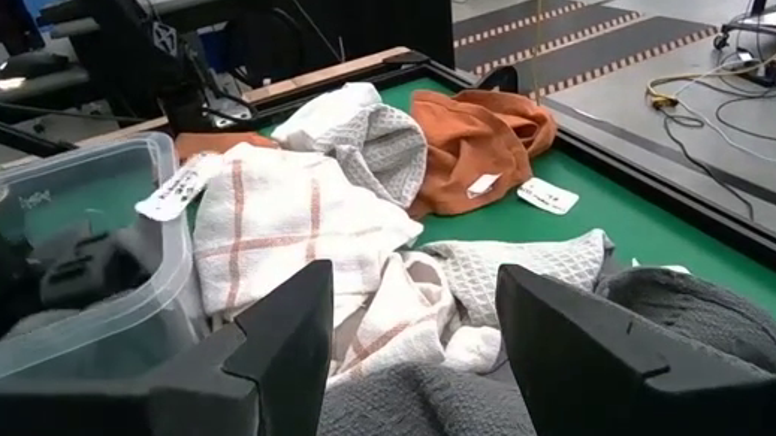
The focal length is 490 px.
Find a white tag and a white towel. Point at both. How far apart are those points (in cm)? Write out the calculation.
White tag: at (537, 193), depth: about 46.7 cm
White towel: at (344, 126), depth: about 45.6 cm
Offset across the image: about 19.6 cm
Depth offset = 46.7 - 45.6 = 1.1 cm
Straight-line distance = sqrt(offset across the image^2 + depth offset^2) = sqrt(19.6^2 + 1.1^2) = 19.6 cm
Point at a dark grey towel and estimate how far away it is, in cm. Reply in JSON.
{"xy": [420, 414], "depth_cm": 16.4}
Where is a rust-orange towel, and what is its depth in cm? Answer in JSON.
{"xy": [488, 127], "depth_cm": 48.6}
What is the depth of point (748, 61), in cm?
247.6
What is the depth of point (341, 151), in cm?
44.0
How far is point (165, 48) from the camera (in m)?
0.584
